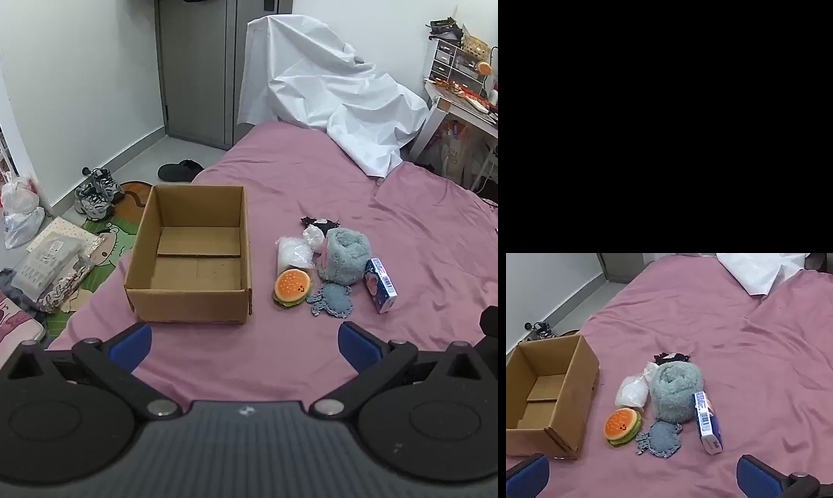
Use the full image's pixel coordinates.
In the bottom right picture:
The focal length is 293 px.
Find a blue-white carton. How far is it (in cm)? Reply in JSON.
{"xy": [707, 421], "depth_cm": 35.4}
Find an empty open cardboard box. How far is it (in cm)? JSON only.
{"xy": [540, 397], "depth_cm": 54.7}
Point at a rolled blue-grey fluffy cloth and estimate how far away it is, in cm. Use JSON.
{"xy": [675, 390], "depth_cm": 39.6}
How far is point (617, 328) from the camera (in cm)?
63.7
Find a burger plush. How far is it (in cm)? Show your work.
Pixel: (623, 426)
Endpoints: (610, 443), (633, 409)
Size in pixels = sqrt((633 - 610)**2 + (443 - 409)**2) = 41 px
True size ~ 6.2 cm
Depth = focal length * true size / size in pixels = 293 * 6.2 / 41 = 44.3 cm
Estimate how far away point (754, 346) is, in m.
0.485
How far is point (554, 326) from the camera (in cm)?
165.4
